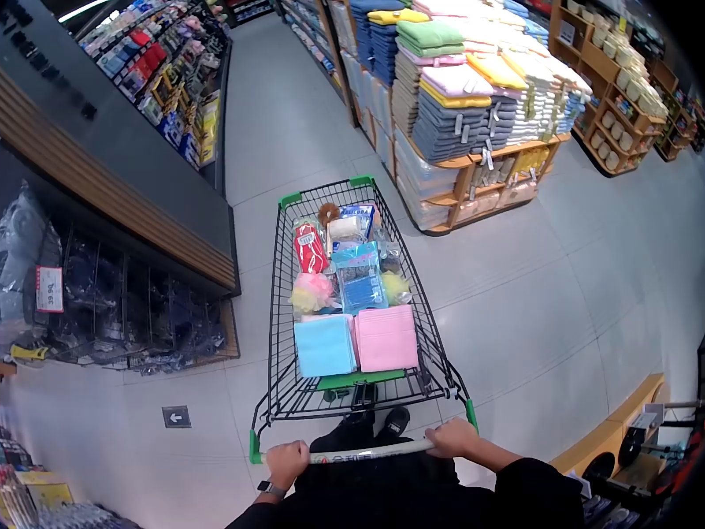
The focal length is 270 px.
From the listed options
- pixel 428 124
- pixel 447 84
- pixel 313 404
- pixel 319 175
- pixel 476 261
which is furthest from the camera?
pixel 319 175

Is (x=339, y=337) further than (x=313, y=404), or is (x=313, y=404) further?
(x=313, y=404)

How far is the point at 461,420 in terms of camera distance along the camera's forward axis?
451 millimetres

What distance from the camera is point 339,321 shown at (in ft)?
2.67

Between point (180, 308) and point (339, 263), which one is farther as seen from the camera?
point (180, 308)

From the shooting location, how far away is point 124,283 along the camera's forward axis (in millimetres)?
786

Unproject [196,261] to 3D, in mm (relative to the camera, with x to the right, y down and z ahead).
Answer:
(-811, -24, 1256)

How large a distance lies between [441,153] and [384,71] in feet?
1.51

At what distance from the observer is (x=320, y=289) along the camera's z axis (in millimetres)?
828

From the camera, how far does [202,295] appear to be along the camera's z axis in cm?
135.4

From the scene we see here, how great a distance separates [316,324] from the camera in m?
0.83

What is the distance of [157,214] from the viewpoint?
106.0cm

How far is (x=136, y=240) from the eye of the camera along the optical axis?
87.2 cm

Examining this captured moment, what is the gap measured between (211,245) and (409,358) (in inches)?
52.22

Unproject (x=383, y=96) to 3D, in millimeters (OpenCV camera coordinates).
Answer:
(171, -809, 1130)

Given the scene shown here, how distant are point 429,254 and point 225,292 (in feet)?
4.12

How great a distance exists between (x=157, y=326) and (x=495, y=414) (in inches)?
68.25

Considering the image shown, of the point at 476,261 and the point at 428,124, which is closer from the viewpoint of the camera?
the point at 428,124

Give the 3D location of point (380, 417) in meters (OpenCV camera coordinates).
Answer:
(0.160, 0.774, 1.223)

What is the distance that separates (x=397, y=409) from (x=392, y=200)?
126.8cm

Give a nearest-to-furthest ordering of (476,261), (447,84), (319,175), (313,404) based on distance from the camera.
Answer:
(447,84)
(313,404)
(476,261)
(319,175)

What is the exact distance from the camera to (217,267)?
1.45 metres

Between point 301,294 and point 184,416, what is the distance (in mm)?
1615
